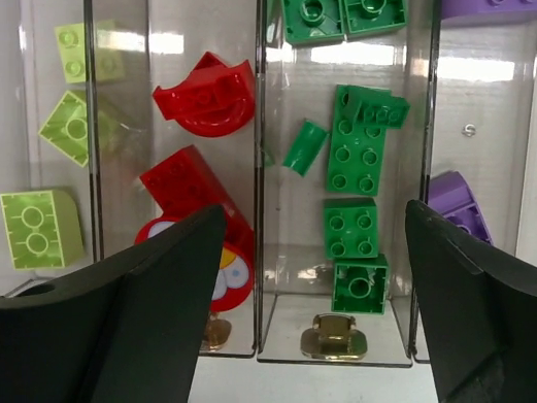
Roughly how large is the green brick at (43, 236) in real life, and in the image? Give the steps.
Actual span ~ 4.6 cm
Edge pixels: (36, 192), (49, 267)
Span in the image = sqrt((49 - 36)**2 + (267 - 192)**2) = 76 px
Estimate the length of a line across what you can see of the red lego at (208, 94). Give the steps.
Actual span ~ 3.8 cm
Edge pixels: (192, 70), (234, 130)
Span in the image = sqrt((234 - 192)**2 + (130 - 70)**2) = 73 px
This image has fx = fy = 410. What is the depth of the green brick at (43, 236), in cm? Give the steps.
Distance from the camera = focal length * actual span / span in the image = 410 * 4.6 / 76 = 24.8 cm
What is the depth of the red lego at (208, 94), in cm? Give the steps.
Distance from the camera = focal length * actual span / span in the image = 410 * 3.8 / 73 = 21.3 cm
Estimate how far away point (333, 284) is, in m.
0.240
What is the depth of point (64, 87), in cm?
24.7
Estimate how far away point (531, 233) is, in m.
0.260
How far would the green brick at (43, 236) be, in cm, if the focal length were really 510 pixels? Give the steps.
Distance from the camera = focal length * actual span / span in the image = 510 * 4.6 / 76 = 30.9 cm
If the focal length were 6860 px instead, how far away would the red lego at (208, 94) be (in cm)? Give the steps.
Distance from the camera = focal length * actual span / span in the image = 6860 * 3.8 / 73 = 357.1 cm
